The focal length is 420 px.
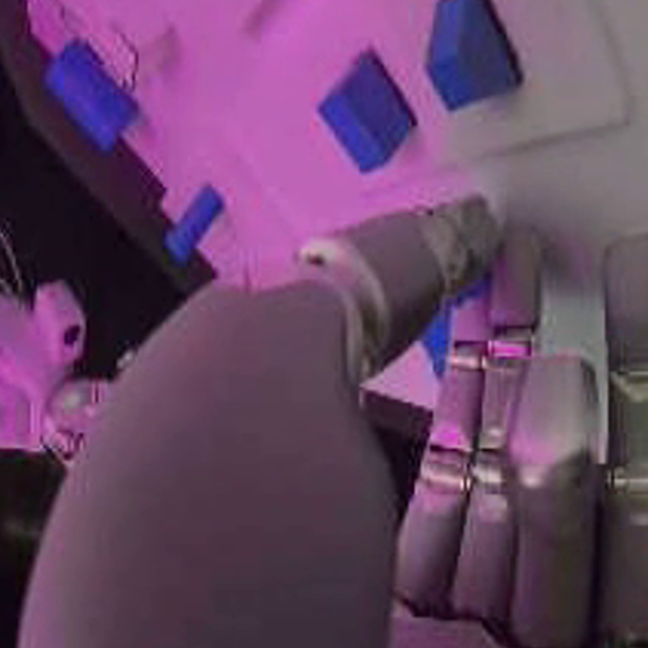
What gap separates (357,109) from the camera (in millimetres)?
106

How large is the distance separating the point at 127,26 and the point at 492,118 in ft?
0.524

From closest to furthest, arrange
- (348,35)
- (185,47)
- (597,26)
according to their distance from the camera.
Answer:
(597,26), (348,35), (185,47)

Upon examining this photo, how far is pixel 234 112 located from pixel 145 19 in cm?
5.5

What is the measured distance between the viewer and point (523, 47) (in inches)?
3.16

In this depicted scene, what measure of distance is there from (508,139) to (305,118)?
0.082 meters

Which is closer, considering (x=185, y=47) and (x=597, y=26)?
(x=597, y=26)

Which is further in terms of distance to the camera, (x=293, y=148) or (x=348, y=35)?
(x=293, y=148)

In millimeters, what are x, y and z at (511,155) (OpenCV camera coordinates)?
(52, -39, 108)

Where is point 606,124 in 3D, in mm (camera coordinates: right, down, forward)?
(63, -38, 78)

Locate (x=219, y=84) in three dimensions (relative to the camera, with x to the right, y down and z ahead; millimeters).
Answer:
(-48, -88, 179)

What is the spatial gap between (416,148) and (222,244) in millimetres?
217

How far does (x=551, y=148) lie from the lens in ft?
0.320

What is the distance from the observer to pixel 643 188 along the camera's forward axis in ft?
0.278

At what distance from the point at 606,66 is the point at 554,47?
0.47 inches

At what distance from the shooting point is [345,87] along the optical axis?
0.344ft

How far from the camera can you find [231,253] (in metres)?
0.314

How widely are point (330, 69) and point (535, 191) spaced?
0.233 ft

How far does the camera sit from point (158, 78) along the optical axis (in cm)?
21.2

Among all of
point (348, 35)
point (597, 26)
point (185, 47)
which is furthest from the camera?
point (185, 47)

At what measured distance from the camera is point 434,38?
0.268 ft

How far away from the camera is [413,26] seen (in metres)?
0.096
